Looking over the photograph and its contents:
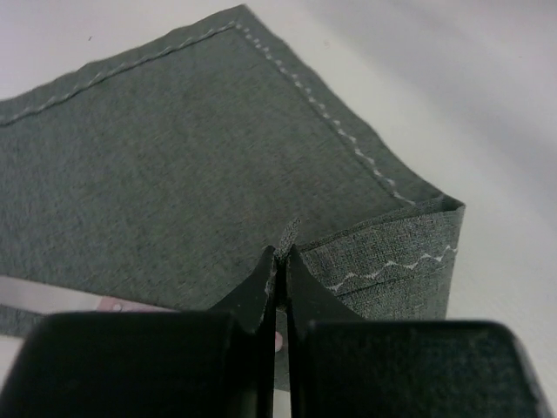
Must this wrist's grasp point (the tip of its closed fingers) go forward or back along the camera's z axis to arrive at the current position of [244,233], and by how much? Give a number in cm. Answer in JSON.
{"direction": "forward", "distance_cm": 8.7}

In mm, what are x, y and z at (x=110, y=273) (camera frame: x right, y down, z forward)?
(-113, 41, 223)

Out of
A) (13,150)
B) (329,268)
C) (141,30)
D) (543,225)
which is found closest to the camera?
(329,268)

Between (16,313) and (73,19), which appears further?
(73,19)

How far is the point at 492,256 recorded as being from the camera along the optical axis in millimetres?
234

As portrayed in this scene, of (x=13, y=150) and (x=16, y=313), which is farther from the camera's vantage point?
(x=13, y=150)

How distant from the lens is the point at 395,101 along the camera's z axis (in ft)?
0.986

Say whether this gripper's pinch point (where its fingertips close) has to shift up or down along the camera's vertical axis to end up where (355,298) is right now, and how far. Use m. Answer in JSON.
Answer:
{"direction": "down", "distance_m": 0.031}

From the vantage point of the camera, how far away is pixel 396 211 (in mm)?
242

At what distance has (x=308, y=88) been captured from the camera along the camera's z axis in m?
0.304

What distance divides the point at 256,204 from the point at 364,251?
87 mm

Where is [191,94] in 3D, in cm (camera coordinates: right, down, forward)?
(-8.1, -10.2, 30.0)

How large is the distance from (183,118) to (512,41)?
332 millimetres

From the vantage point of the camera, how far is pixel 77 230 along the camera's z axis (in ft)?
0.783

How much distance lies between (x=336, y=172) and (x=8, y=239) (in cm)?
24.0

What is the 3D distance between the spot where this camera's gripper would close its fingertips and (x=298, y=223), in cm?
8.5

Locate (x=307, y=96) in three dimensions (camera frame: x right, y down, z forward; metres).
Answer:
(0.021, -0.100, 0.299)

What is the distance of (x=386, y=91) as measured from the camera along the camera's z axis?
30.6 cm

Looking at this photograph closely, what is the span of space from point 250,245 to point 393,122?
16.3 centimetres

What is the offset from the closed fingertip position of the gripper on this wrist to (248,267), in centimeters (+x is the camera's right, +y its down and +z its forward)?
(-2.1, 1.9, 7.5)

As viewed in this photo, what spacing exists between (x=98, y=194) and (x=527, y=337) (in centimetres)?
30.6

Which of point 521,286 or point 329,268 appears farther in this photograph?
point 521,286

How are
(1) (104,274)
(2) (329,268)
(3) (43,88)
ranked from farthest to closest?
(3) (43,88) > (1) (104,274) > (2) (329,268)

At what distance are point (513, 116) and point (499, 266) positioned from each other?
5.74 inches

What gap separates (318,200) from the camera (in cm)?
25.0

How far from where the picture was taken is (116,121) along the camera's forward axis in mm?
288

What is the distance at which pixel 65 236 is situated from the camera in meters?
0.236
